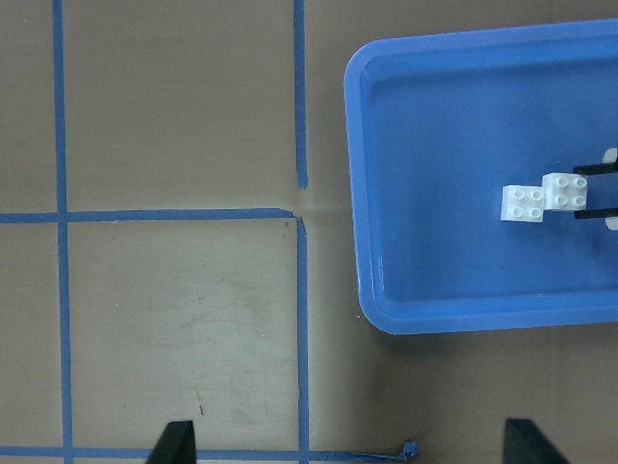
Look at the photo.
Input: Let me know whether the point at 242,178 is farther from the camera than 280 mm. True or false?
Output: True
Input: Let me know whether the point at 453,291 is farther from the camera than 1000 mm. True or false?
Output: False
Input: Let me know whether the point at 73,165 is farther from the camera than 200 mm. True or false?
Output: True
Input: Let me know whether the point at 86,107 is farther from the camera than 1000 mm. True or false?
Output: False
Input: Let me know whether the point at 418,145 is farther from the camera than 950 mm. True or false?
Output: False
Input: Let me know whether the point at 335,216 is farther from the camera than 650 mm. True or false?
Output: False
